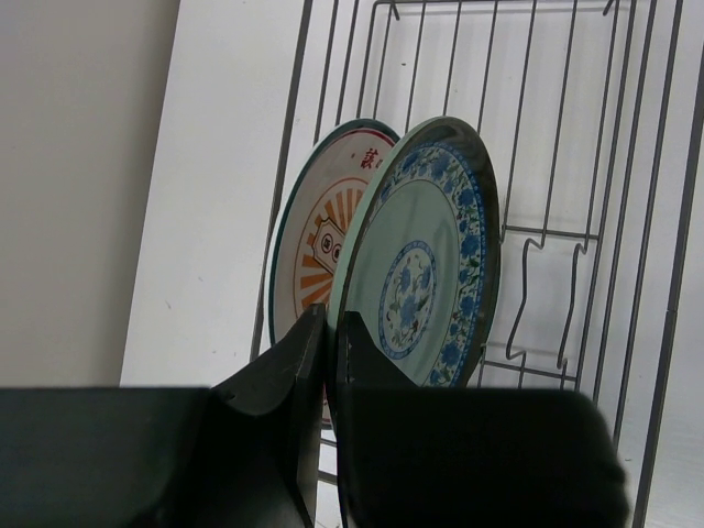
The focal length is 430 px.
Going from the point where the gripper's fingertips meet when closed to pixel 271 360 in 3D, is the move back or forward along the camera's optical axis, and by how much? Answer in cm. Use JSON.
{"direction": "back", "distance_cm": 5.4}

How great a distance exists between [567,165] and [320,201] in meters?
0.225

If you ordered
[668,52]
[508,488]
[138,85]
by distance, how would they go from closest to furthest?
[508,488] < [668,52] < [138,85]

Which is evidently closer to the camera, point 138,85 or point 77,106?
point 77,106

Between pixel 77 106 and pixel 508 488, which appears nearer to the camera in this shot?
pixel 508 488

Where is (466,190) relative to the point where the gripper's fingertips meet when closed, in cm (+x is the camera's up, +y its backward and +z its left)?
(5.4, -5.9, -6.2)

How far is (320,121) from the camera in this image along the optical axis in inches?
16.51

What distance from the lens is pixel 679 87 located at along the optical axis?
0.336 m

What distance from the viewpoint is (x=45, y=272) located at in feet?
1.306

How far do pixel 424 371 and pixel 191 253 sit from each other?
322 mm

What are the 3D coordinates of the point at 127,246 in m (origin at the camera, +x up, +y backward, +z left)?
(0.023, -0.477, 0.250)

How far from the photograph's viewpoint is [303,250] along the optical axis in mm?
251

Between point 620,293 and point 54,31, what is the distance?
528mm

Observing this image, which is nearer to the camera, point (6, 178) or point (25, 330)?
point (6, 178)

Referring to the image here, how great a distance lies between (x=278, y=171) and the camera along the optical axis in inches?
16.94

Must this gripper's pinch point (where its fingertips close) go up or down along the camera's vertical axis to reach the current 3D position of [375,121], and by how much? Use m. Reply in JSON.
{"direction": "up", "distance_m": 0.107}

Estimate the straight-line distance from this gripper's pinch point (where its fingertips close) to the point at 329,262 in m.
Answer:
0.128

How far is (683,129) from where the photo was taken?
33.4 centimetres

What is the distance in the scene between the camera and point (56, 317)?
0.414 metres

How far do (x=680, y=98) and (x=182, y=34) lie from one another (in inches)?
18.94

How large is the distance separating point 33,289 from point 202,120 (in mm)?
231

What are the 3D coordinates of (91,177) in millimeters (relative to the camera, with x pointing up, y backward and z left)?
(91, -430, 261)

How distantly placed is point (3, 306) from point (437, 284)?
0.374 m

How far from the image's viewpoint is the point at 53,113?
0.384 m

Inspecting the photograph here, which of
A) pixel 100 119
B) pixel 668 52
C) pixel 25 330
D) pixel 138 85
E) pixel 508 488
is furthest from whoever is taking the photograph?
pixel 138 85

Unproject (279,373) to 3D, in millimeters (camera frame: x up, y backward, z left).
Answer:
(-21, -87, 14)

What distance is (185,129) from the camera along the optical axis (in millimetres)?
463
